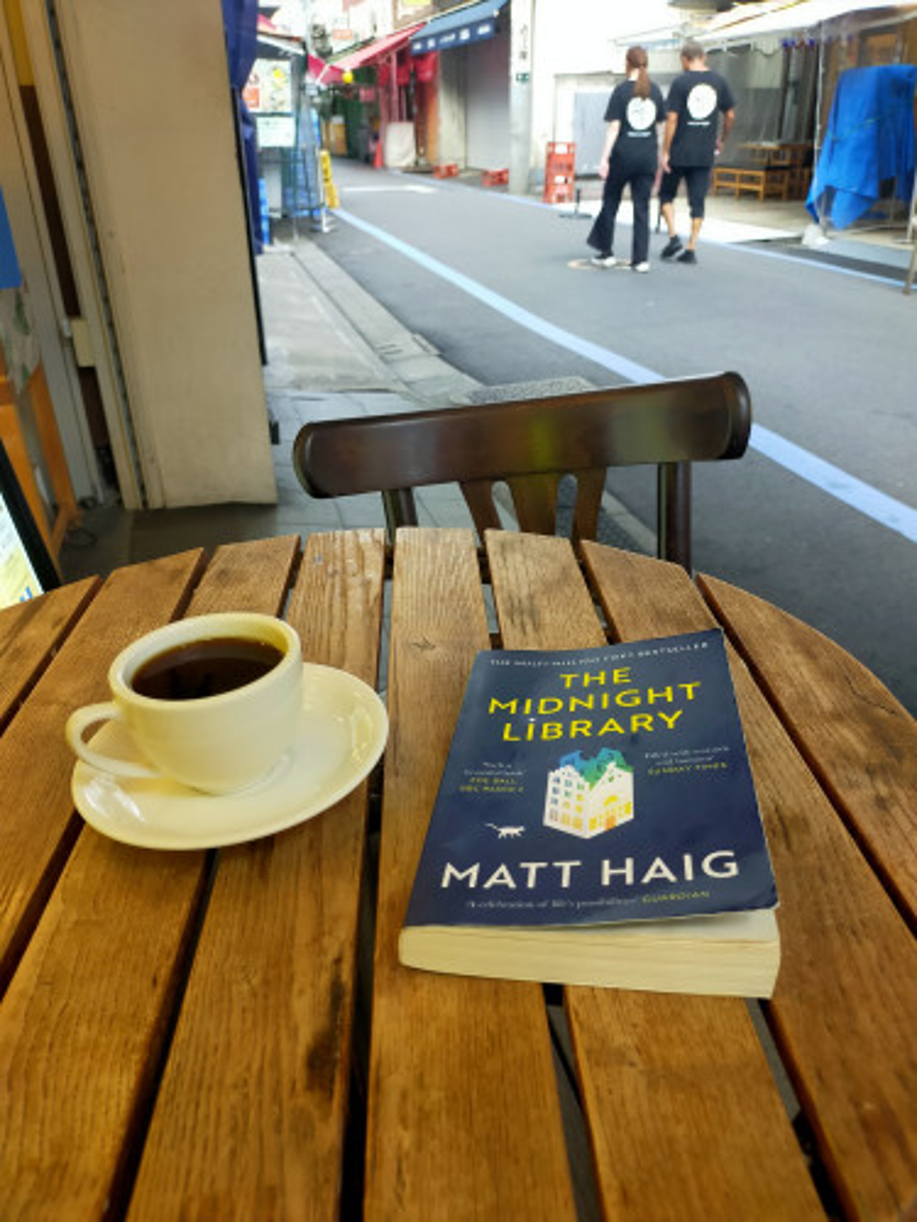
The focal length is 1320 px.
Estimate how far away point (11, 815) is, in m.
0.618
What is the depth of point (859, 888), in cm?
55.7
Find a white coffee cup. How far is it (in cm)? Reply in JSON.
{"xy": [201, 719], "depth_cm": 54.9}
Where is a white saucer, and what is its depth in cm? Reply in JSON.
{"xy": [257, 807], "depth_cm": 59.2}
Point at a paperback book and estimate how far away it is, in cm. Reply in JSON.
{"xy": [600, 824], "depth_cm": 57.1}
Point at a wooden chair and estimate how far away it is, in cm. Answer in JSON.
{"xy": [534, 453], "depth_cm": 102.0}
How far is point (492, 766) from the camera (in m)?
0.621
